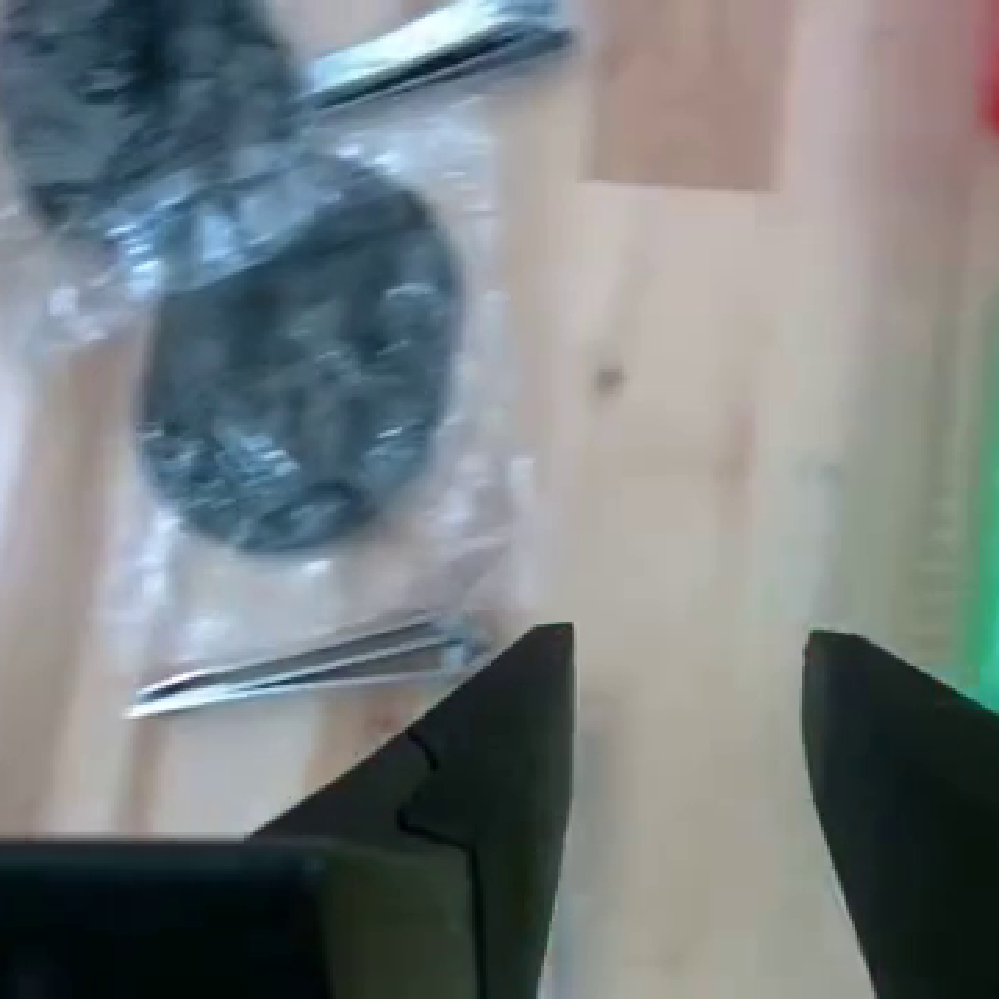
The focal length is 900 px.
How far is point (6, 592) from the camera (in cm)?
21.2
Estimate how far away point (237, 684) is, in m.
0.20
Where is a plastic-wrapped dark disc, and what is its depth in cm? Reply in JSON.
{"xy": [303, 351], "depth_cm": 20.7}
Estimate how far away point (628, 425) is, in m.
0.21
